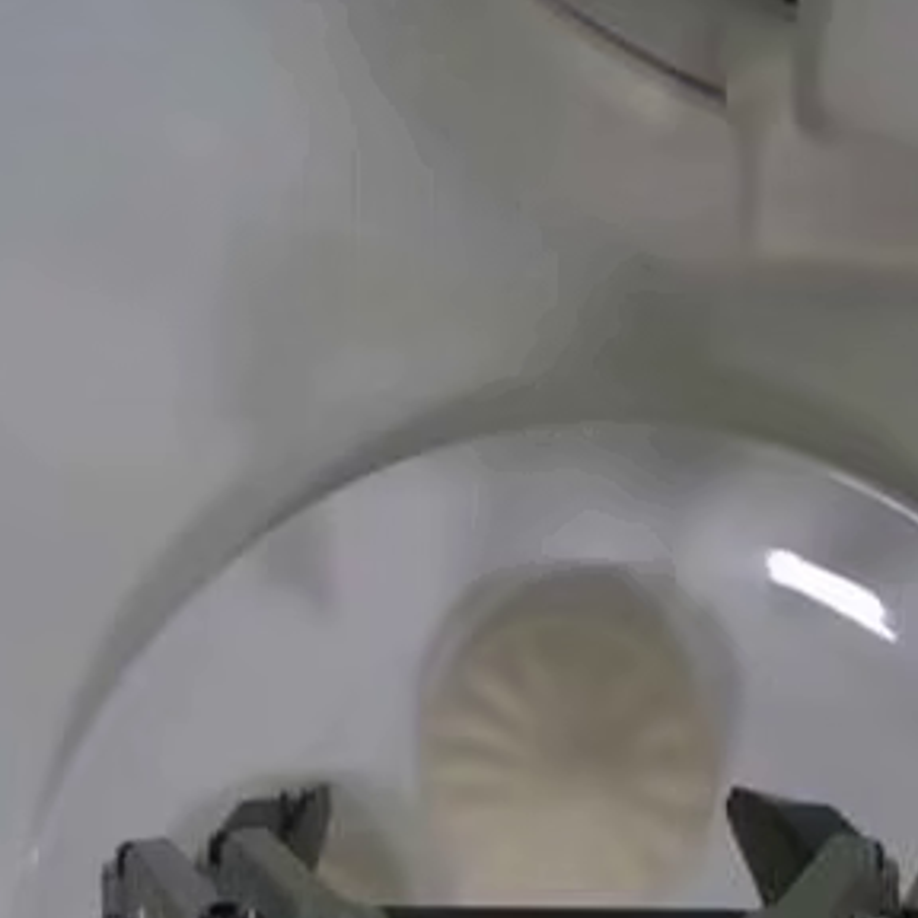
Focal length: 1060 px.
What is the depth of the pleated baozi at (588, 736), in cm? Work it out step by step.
Real size ≈ 7.8 cm
Endpoints: (419, 736), (721, 736)
Apparent size = 721 − 419 = 302 px
Depth = focal length × real size ÷ apparent size = 1060 × 7.8 ÷ 302 = 27.4 cm
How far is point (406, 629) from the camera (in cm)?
28.4
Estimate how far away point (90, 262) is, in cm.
30.0
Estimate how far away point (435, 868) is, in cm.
28.8
